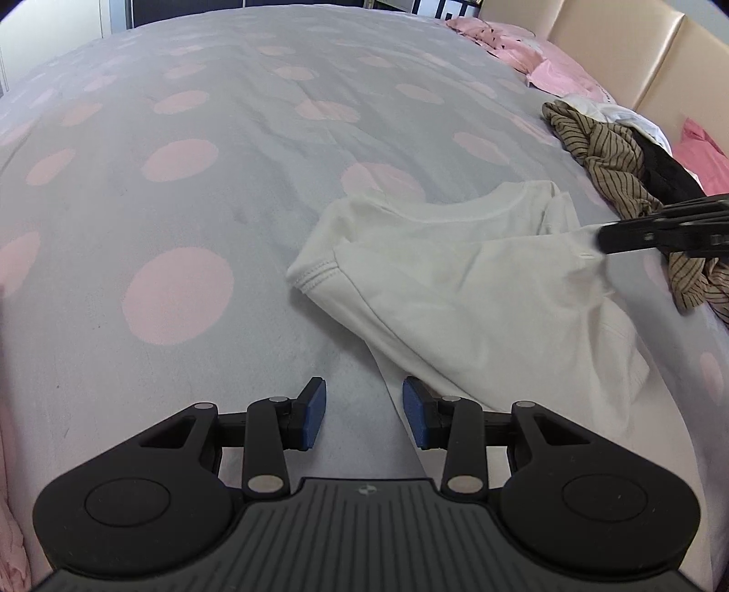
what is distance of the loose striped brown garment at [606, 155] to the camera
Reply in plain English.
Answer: The z-distance from the camera to the loose striped brown garment at [606, 155] is 38.6 cm.
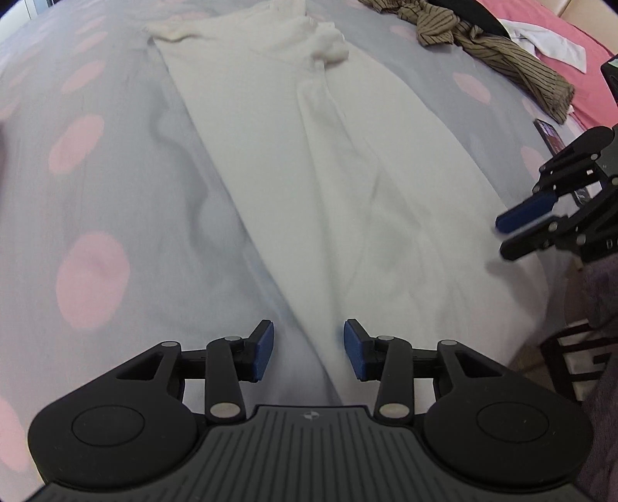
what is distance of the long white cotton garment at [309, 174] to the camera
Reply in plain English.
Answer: The z-distance from the camera to the long white cotton garment at [309, 174] is 20.9 cm.
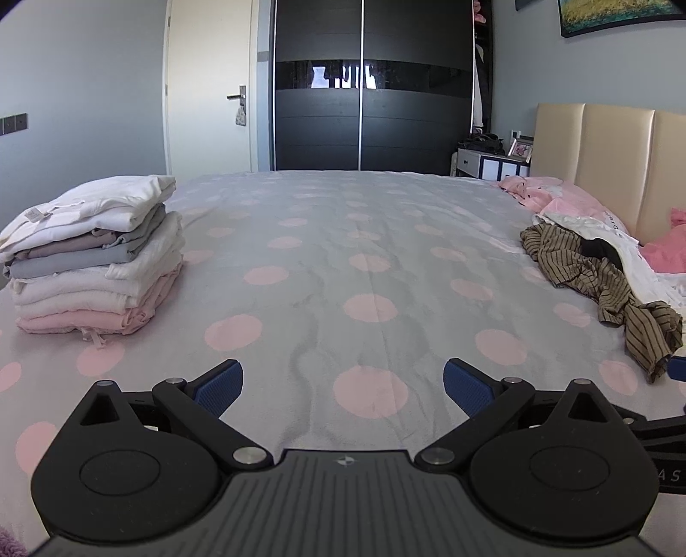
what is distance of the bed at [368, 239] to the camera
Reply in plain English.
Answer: The z-distance from the camera to the bed at [368, 239] is 69.2 cm.
